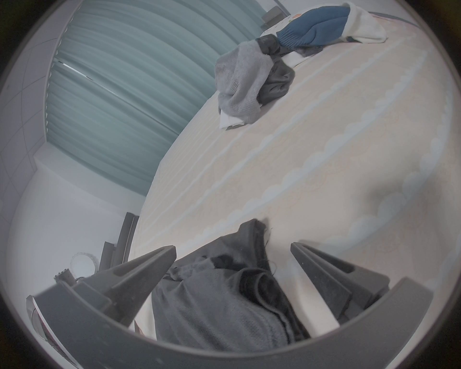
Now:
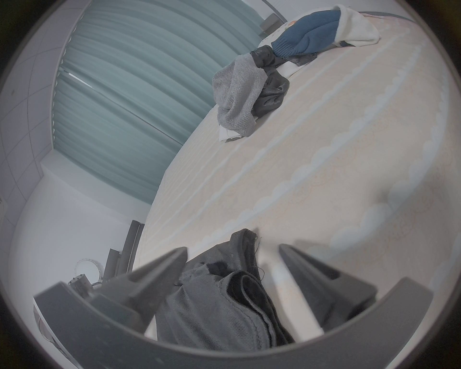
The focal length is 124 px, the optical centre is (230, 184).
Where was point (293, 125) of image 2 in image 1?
[302, 113]
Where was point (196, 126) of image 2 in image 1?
[193, 115]
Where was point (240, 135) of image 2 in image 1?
[243, 122]
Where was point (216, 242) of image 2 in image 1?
[220, 233]
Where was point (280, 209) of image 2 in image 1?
[291, 198]
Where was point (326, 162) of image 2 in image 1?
[340, 150]
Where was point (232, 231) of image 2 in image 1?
[239, 221]
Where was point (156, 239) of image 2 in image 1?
[152, 231]
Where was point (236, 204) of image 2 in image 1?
[241, 193]
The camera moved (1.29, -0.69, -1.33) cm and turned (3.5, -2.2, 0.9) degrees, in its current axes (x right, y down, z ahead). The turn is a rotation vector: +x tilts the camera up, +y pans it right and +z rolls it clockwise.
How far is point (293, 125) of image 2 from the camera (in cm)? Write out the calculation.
In image 1: (302, 113)
Lens distortion: too large to triangulate
Estimated depth ≈ 16.1 cm
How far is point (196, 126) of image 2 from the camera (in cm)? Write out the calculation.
In image 1: (193, 115)
Lens distortion: too large to triangulate
Estimated depth ≈ 136.5 cm
